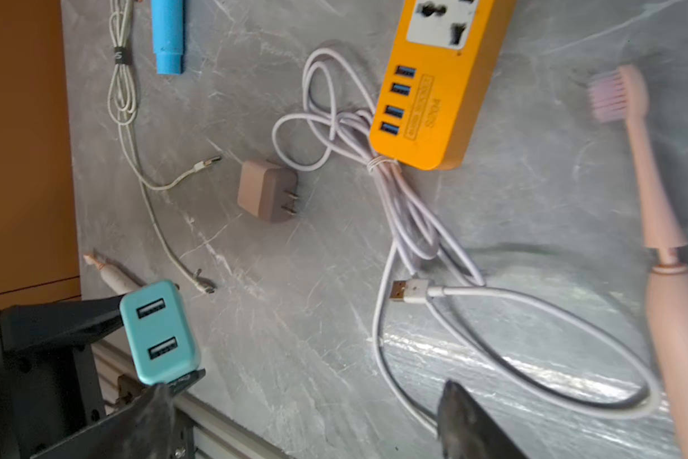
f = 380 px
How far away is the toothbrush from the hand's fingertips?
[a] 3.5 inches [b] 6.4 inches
b

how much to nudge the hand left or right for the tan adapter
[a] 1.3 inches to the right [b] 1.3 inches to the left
b

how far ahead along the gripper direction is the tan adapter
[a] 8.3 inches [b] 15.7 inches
a

